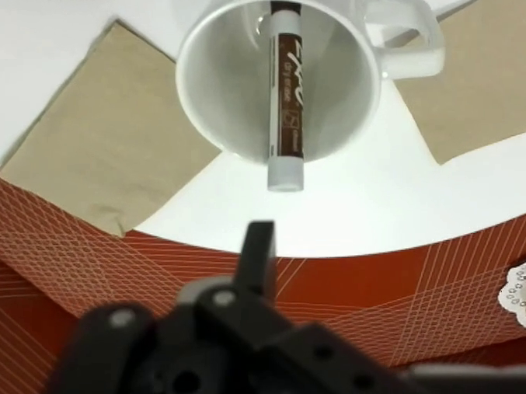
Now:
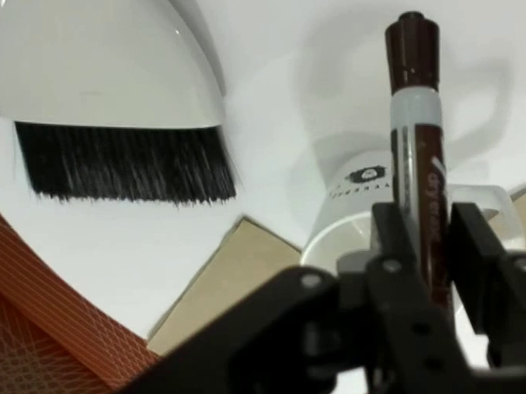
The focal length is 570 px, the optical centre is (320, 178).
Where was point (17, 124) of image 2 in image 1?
out of view
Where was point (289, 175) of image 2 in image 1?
out of view
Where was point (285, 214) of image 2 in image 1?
[168, 21]
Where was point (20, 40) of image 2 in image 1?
out of view
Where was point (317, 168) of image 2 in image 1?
out of view
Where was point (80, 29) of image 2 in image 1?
out of view
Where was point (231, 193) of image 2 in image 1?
out of view
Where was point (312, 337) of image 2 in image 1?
on the gripper
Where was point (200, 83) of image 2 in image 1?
out of view
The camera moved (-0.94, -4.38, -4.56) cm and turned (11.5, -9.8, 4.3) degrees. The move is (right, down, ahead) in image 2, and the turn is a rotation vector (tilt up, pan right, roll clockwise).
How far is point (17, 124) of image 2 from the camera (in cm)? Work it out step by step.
In image 1: out of view, so can't triangulate
Depth by eye ≈ 36.8 cm
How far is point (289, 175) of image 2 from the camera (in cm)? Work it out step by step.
In image 1: out of view, so can't triangulate
Depth by eye ≈ 38.8 cm
